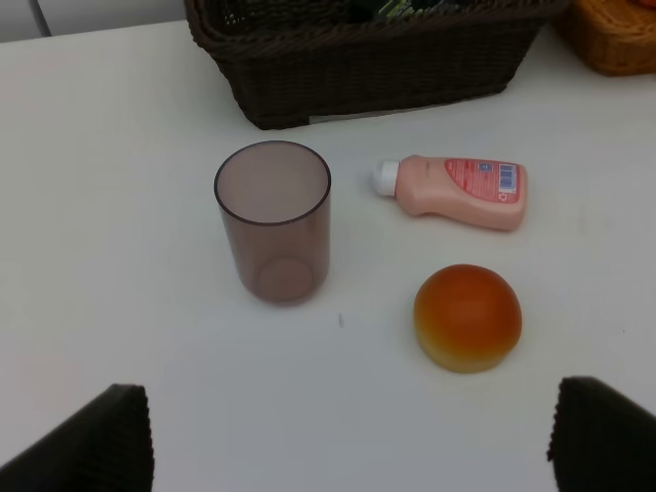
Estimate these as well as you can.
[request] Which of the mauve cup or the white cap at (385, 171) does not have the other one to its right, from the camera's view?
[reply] the white cap
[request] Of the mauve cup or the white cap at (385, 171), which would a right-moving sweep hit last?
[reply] the white cap
